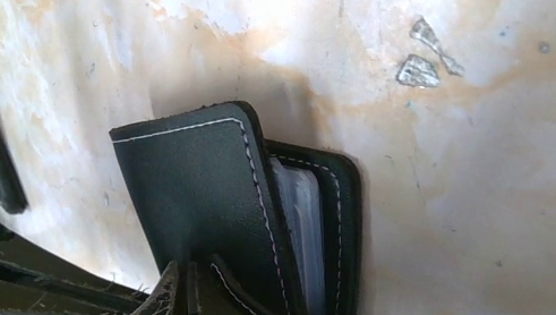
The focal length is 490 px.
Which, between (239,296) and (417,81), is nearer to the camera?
(417,81)

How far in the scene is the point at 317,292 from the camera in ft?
0.40

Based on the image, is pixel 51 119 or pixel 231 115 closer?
pixel 231 115

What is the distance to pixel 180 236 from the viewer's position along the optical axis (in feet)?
0.47

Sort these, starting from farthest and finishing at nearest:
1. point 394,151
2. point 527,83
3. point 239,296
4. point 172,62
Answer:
point 172,62
point 239,296
point 394,151
point 527,83

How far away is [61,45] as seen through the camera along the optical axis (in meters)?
0.20

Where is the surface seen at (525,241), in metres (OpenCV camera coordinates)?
(0.041, 0.014, 0.087)

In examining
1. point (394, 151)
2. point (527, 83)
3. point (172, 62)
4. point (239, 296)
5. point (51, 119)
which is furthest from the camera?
point (51, 119)

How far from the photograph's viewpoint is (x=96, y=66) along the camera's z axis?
0.591 feet

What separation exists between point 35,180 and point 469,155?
0.952 ft

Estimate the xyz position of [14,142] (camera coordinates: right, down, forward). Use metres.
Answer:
(-0.178, -0.011, 0.311)

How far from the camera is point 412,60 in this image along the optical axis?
91 mm

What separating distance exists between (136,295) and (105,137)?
7.5 cm

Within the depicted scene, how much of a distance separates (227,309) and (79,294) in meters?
0.07

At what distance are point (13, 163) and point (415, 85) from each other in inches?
12.96

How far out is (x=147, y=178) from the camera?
0.476 feet

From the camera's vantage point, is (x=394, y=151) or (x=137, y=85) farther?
(x=137, y=85)

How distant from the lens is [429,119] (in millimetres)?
92

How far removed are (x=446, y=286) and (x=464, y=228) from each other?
1.4 cm

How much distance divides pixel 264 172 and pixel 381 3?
1.62 inches

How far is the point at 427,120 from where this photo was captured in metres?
0.09

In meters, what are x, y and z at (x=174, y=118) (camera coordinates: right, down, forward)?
(-0.027, -0.010, 0.125)

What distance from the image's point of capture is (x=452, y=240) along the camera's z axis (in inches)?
3.81
